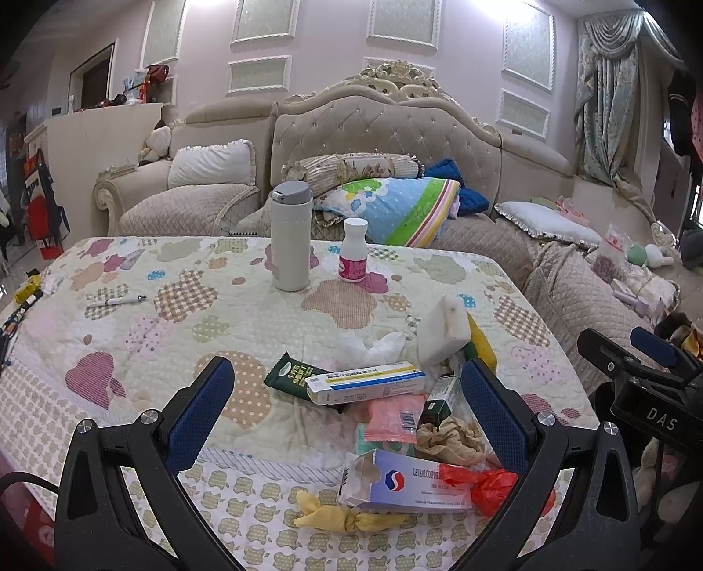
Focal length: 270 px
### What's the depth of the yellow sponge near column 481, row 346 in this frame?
around 28.0 centimeters

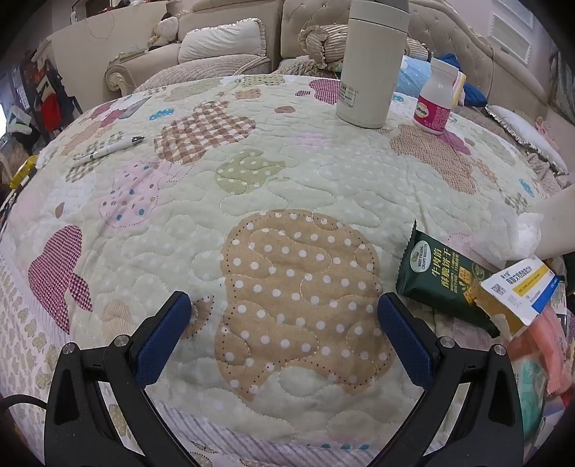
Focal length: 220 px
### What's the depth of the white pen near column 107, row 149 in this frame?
around 20.6 centimeters

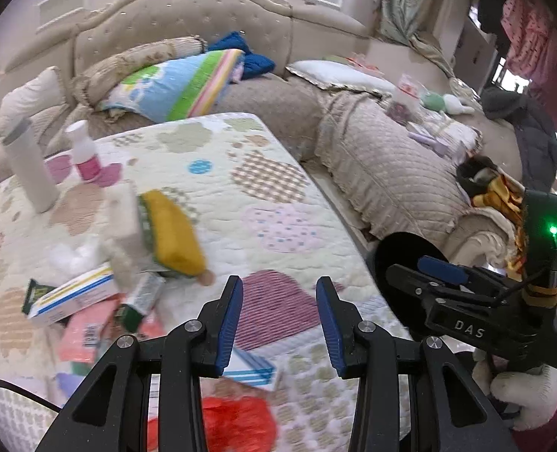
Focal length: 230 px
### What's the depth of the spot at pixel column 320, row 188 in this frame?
around 118.9 centimeters

